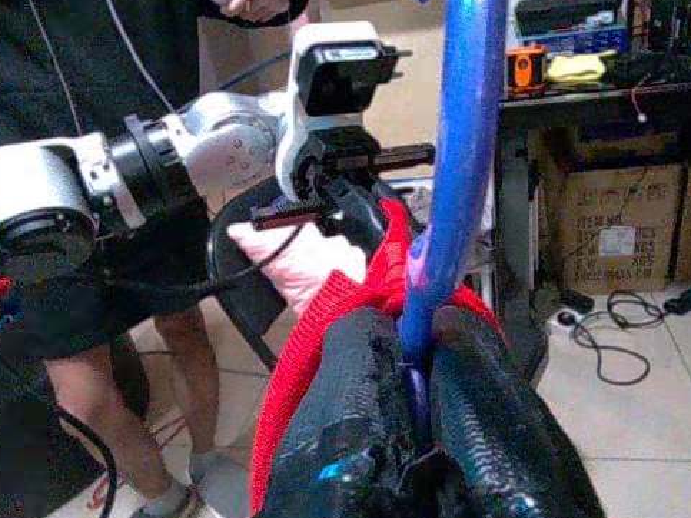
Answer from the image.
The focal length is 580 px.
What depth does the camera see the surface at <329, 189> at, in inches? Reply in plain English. From the viewpoint of this photo, the surface at <329, 189> is 13.9 in away.
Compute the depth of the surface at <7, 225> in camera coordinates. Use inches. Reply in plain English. The surface at <7, 225> appears at a camera distance of 13.6 in.
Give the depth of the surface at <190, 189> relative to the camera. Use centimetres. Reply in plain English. In camera coordinates, the surface at <190, 189> has a depth of 40.9 cm.
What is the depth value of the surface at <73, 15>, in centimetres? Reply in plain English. The camera is separated from the surface at <73, 15> by 77.6 cm.
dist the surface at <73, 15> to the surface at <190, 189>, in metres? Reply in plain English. distance from the surface at <73, 15> to the surface at <190, 189> is roughly 0.518 m
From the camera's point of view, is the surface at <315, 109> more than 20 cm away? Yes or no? yes
